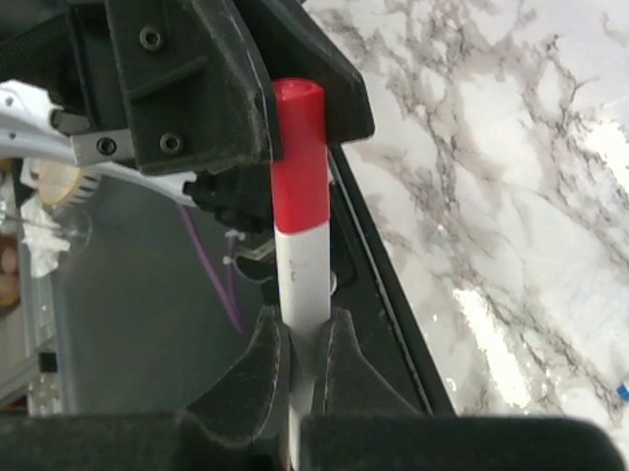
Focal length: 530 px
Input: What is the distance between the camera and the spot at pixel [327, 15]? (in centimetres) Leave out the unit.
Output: 60.8
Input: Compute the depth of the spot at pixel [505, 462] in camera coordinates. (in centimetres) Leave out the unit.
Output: 3.2
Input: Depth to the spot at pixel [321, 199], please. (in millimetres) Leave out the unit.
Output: 111
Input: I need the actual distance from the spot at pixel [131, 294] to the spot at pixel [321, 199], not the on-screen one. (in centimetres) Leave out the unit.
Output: 64.0
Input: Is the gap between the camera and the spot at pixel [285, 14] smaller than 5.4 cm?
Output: No
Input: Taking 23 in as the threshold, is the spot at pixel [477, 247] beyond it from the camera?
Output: No
